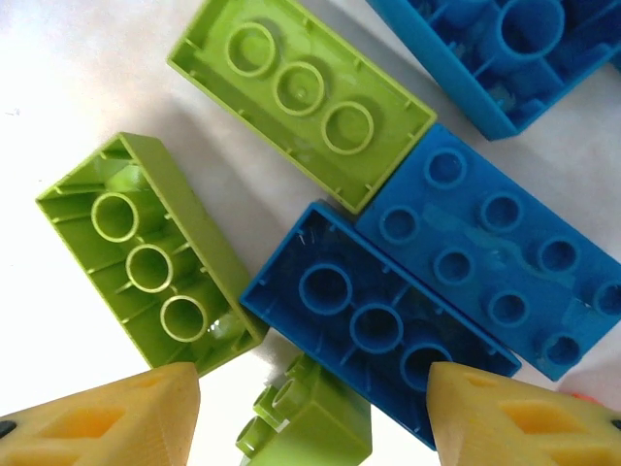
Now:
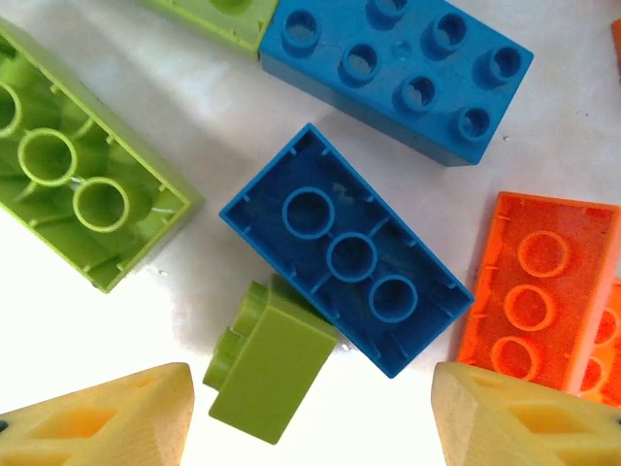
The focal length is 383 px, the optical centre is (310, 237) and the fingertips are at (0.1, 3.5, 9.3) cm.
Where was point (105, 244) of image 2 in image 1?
[181, 351]
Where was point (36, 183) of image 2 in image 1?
[134, 284]
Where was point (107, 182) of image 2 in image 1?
[192, 301]
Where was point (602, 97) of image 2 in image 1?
out of view
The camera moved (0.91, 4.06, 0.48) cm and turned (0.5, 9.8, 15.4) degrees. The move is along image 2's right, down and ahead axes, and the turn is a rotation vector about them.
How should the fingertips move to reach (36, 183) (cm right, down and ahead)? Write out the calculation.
In image 1: (134, 284)
Lens distortion: small
Without the rotation = (134, 284) rotated by (-0.5, -9.8, -15.4) degrees = (70, 351)
Shift in y = 351 - 183 = 168 px
Pixels from centre = 351 - 237 = 114 px
Depth = (focal length * move down - pixels from centre * move ahead) / shift = (383 * 4.06 - 114 * 0.48) / 168 = (1554.98 - 54.72) / 168 = 1500.26 / 168 = 8.9 cm
Right of the camera = (x - centre x) * depth / focal length = (36 - 310) * 8.9 / 383 = -6.4 cm
Down from the camera = (y - centre y) * depth / focal length = (183 - 237) * 8.9 / 383 = -1.3 cm
From the fingertips = (right, down, depth) - fingertips = (-6.4, -1.3, 8.9) - (0.1, 3.5, 9.3) = (-6.5, -4.8, -0.4) cm
Is that point where the fingertips would close? no
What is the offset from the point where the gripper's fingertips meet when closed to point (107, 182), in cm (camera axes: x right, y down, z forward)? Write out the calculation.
In image 1: (192, 301)
Lens distortion: small
Without the rotation = (192, 301) rotated by (-0.5, -9.8, -15.4) degrees = (140, 349)
Shift in y = 349 - 182 = 167 px
Pixels from centre = 349 - 237 = 112 px
Depth = (focal length * move down - pixels from centre * move ahead) / shift = (383 * 4.06 - 112 * 0.48) / 167 = (1554.98 - 53.76) / 167 = 1501.22 / 167 = 9.0 cm
Right of the camera = (x - centre x) * depth / focal length = (107 - 310) * 9.0 / 383 = -4.8 cm
Down from the camera = (y - centre y) * depth / focal length = (182 - 237) * 9.0 / 383 = -1.3 cm
From the fingertips = (right, down, depth) - fingertips = (-4.8, -1.3, 9.0) - (0.1, 3.5, 9.3) = (-4.9, -4.8, -0.3) cm
Is that point where the fingertips would close? no
